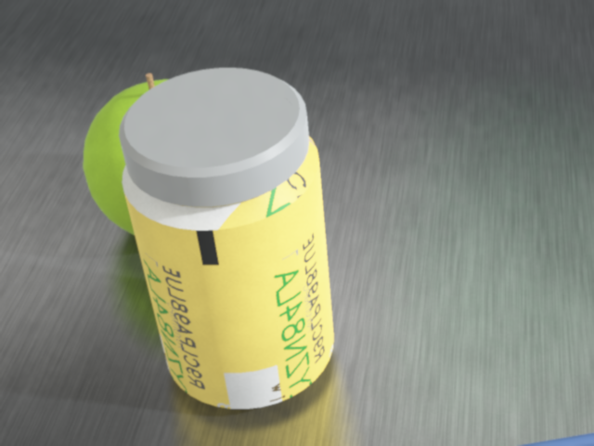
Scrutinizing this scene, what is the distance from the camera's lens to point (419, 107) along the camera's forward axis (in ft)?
1.61

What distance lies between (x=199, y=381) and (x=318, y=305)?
0.05 metres

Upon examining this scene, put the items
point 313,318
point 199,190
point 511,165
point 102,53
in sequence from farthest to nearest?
point 102,53, point 511,165, point 313,318, point 199,190

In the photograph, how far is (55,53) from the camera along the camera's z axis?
565 mm

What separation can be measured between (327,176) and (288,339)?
14.0cm

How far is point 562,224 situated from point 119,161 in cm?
18.7

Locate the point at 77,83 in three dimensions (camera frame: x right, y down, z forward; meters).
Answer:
(-0.121, -0.077, 0.537)

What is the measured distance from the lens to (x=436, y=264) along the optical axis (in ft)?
1.32

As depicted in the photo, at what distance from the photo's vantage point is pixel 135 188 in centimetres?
30.7

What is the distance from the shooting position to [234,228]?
29.3 centimetres

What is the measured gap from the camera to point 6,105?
52.6cm

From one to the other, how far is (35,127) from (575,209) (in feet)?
0.90

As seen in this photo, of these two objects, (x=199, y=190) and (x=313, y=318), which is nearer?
(x=199, y=190)

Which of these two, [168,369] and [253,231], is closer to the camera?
[253,231]

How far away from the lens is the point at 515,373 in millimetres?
356

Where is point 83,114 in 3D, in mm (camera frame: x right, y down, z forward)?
(-112, -57, 512)

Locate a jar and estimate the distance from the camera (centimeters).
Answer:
[230,234], 29.4 centimeters

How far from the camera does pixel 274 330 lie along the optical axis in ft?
1.07
